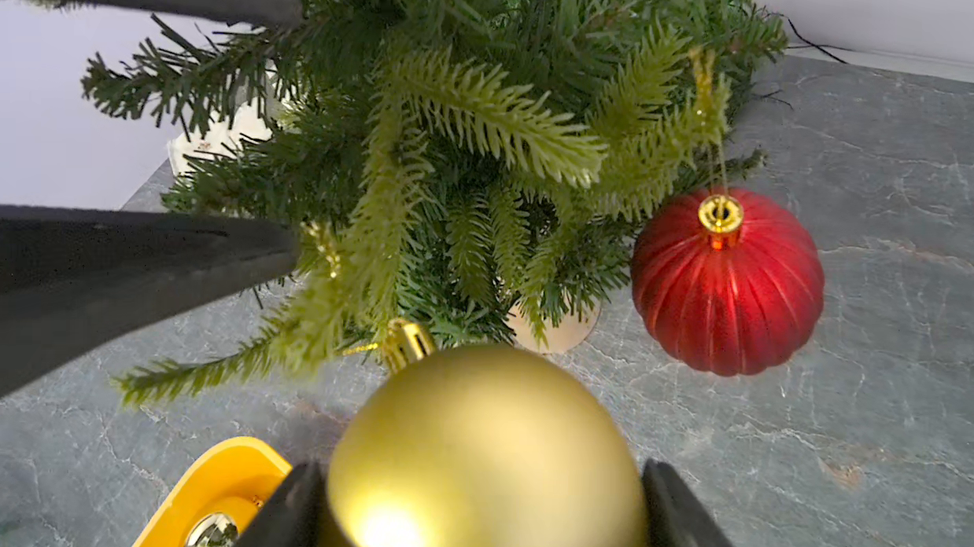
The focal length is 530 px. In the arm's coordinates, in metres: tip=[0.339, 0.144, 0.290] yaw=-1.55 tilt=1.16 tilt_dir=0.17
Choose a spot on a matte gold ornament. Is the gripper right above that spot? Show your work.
Matte gold ornament: pixel (480, 524)
Where the gripper would land: (476, 500)
Error right in the image: about 0.009 m
Error up in the image: about -0.007 m
Image right, in the arm's axes = (cos(yaw), sin(yaw)) = (cos(-1.55), sin(-1.55)) = (0.021, -1.000)
Image up, in the arm's axes = (-sin(yaw), cos(yaw)) = (1.000, 0.021)
Move = error right * image right + error up * image up = 0.009 * (0.021, -1.000) + (-0.007) * (1.000, 0.021) = (-0.007, -0.009) m
Goal = tip + move = (0.339, 0.144) + (-0.007, -0.009) = (0.332, 0.135) m
Length of the move = sqrt((-0.007)^2 + (-0.009)^2) = 0.011 m
Lined up (within 0.02 m)? 0.011 < 0.02, so yes
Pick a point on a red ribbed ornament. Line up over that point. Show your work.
Red ribbed ornament: pixel (728, 284)
Where the gripper would land: (476, 500)
Error right in the image: about 0.059 m
Error up in the image: about 0.057 m
Image right, in the arm's axes = (cos(yaw), sin(yaw)) = (cos(-1.55), sin(-1.55)) = (0.021, -1.000)
Image up, in the arm's axes = (-sin(yaw), cos(yaw)) = (1.000, 0.021)
Move = error right * image right + error up * image up = 0.059 * (0.021, -1.000) + 0.057 * (1.000, 0.021) = (0.058, -0.058) m
Goal = tip + move = (0.339, 0.144) + (0.058, -0.058) = (0.397, 0.086) m
Length of the move = sqrt(0.058^2 + (-0.058)^2) = 0.082 m
Lined up before moving (within 0.02 m)? 0.082 >= 0.02, so no
